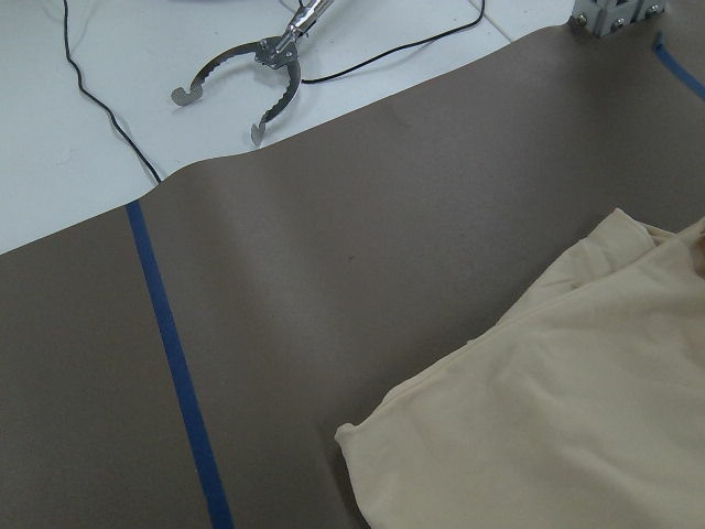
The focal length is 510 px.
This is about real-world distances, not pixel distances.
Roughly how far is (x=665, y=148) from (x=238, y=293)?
296 mm

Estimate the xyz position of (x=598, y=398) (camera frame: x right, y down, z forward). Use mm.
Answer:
(127, 67, 264)

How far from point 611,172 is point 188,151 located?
1.295 ft

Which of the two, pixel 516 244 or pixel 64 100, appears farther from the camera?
pixel 64 100

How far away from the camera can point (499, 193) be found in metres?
0.335

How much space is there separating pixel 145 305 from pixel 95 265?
53mm

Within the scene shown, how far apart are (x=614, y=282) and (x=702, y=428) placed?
8.4 cm

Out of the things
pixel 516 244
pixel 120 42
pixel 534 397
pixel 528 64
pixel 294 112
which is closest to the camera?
pixel 534 397

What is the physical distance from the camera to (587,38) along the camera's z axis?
398 millimetres

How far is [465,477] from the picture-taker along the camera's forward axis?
25.2cm

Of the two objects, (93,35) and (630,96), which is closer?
(630,96)

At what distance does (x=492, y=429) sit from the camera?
0.862ft

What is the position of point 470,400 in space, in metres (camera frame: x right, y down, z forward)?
(0.062, 0.070, 0.269)

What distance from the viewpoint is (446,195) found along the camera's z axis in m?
0.339

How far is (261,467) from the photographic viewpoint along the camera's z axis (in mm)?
265

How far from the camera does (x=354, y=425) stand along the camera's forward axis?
0.264 metres

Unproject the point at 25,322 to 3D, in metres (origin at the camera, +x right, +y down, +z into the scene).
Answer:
(-0.207, 0.035, 0.323)

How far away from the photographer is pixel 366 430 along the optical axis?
0.869ft

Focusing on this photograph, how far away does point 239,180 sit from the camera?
0.363 meters

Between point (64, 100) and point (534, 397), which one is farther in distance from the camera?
point (64, 100)

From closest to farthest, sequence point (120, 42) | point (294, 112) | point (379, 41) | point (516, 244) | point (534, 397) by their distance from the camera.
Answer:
point (534, 397), point (516, 244), point (294, 112), point (379, 41), point (120, 42)

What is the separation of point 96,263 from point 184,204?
69 mm

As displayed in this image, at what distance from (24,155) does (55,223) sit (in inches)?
4.45
